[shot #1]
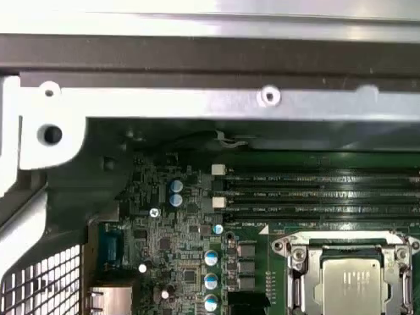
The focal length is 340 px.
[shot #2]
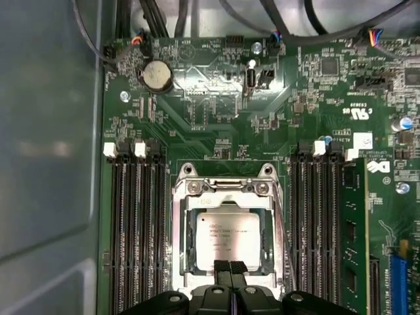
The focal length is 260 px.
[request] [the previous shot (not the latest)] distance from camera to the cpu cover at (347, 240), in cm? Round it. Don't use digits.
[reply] twenty-two centimetres
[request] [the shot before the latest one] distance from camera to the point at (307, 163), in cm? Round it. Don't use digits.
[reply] twenty-two centimetres
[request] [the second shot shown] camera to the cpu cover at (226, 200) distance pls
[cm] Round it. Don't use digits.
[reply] seventeen centimetres
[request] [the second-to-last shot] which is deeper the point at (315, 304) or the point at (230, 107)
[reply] the point at (315, 304)
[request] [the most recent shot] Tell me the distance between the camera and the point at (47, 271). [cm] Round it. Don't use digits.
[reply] thirteen centimetres
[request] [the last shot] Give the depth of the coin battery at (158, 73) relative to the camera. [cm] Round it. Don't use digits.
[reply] eighteen centimetres
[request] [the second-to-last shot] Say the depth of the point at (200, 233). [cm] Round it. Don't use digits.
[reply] twenty-two centimetres
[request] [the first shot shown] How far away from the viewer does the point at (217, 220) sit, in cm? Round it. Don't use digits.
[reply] twenty-two centimetres
